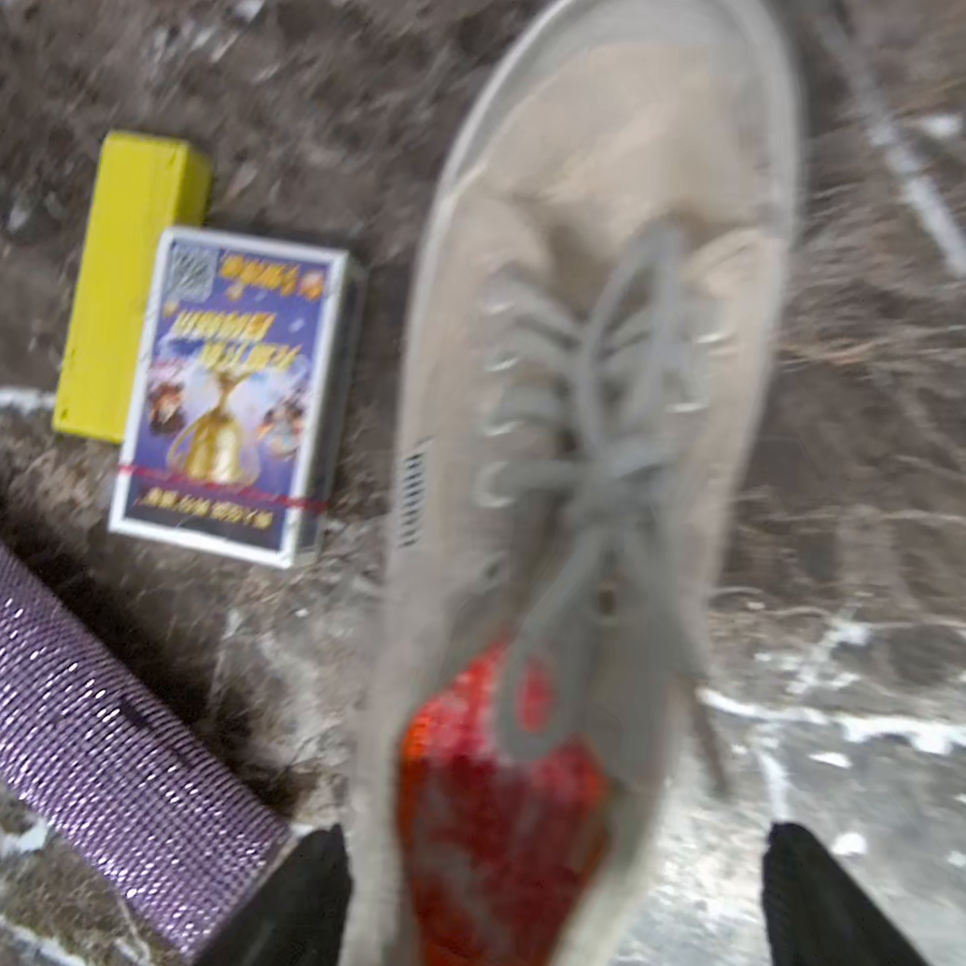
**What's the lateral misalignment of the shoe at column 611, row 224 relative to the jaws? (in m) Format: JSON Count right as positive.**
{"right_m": 0.016}

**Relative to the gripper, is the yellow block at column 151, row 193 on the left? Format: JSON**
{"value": true}

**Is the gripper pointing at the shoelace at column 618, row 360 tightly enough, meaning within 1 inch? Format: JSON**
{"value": false}

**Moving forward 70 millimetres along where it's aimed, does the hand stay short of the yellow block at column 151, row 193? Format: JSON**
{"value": true}

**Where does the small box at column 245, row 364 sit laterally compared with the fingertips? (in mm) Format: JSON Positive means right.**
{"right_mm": -87}

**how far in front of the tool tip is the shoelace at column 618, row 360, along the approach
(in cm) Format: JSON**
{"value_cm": 6.8}

